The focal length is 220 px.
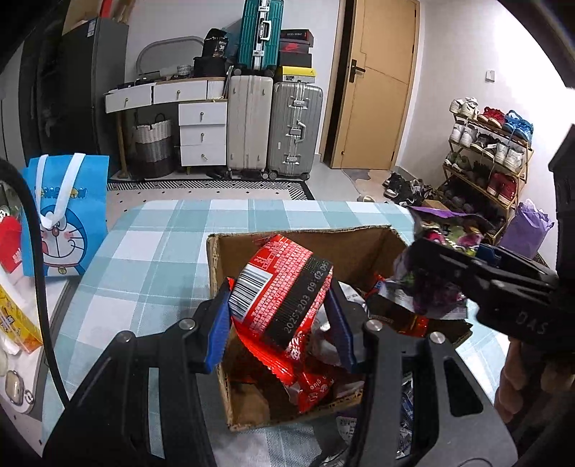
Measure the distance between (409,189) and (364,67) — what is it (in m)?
1.334

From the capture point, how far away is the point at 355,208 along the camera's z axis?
0.497 metres

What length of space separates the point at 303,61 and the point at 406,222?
1635 mm

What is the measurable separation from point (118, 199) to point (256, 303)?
5.673ft

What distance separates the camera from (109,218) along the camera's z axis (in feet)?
3.700

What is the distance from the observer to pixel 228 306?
10.0 centimetres

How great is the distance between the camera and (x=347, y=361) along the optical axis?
68 mm

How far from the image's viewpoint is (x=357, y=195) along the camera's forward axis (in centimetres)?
177.1

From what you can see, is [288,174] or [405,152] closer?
[288,174]

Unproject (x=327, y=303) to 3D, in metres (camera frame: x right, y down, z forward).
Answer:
(0.023, 0.039, 0.107)

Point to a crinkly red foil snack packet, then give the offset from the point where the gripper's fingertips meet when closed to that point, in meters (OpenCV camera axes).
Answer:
[280, 287], offset (0.000, -0.005, -0.027)

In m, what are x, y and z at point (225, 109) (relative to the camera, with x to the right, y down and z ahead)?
(-0.401, -0.852, 1.418)

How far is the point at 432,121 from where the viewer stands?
6.278 feet

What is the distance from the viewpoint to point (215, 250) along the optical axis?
17.9 centimetres

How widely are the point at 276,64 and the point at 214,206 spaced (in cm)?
151.7

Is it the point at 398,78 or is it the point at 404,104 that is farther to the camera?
the point at 404,104

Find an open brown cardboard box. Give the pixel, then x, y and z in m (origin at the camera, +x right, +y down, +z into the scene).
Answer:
(215,259), at (-0.053, 0.027, 0.174)

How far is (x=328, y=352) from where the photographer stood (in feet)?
0.373

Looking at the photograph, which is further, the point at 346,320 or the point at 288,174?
the point at 288,174

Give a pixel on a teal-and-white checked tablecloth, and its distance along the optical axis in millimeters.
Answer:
(151,251), 308 millimeters
